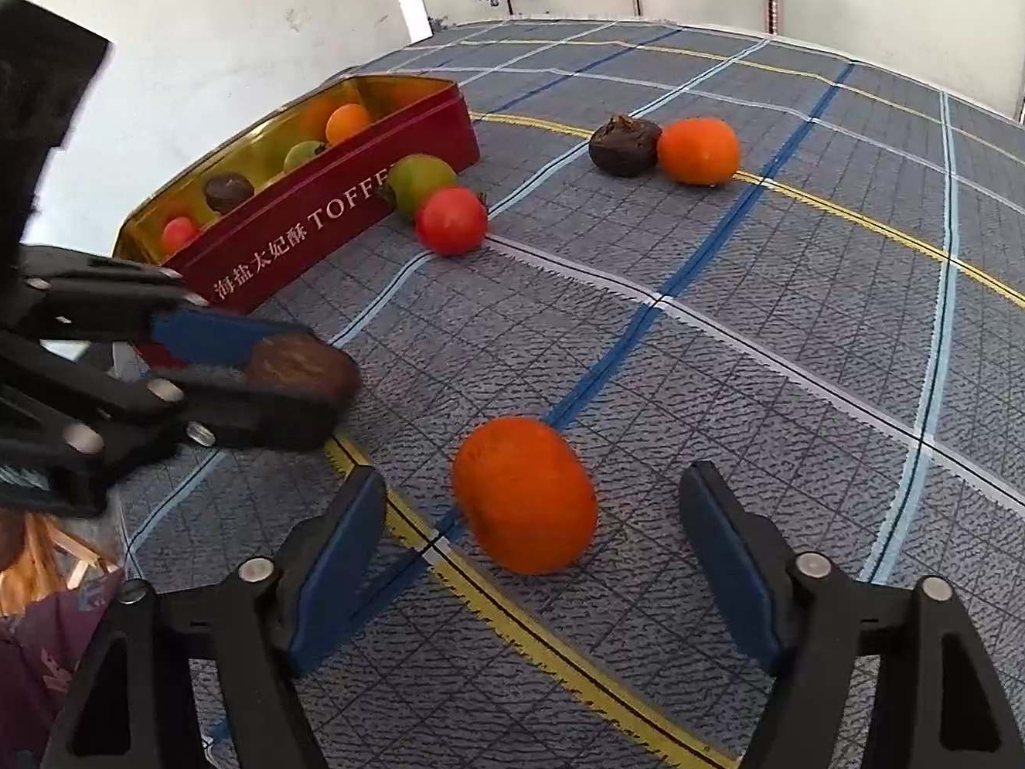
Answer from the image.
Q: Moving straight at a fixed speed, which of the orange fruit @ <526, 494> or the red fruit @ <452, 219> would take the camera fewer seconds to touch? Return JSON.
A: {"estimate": "the orange fruit"}
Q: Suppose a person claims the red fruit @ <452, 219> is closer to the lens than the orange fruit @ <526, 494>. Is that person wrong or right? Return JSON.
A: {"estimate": "wrong"}
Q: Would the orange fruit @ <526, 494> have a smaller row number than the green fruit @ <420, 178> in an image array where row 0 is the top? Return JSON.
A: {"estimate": "no"}
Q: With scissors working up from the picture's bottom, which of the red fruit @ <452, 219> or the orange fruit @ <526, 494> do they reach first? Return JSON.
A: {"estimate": "the orange fruit"}
